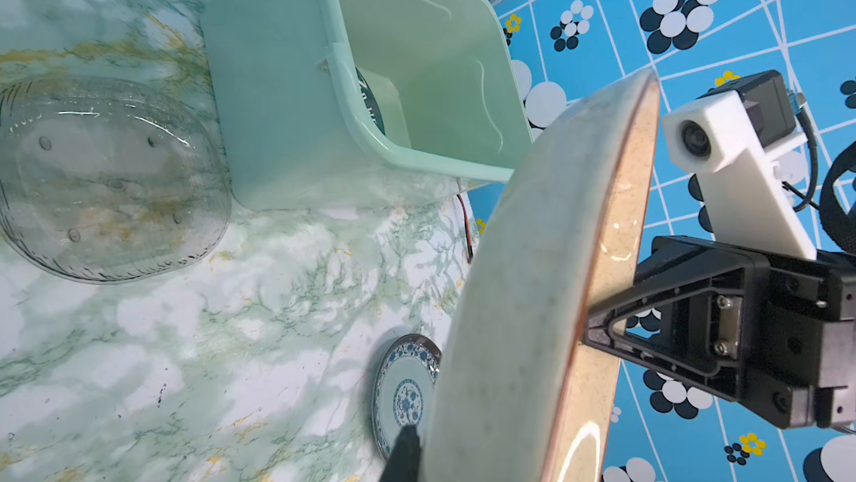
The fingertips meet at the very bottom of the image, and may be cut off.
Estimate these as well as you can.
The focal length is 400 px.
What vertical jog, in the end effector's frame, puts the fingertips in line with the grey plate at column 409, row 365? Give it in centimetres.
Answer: down 30.5
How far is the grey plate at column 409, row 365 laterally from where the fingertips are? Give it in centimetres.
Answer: left 4.2
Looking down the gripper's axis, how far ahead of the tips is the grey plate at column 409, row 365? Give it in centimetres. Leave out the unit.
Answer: 32.5
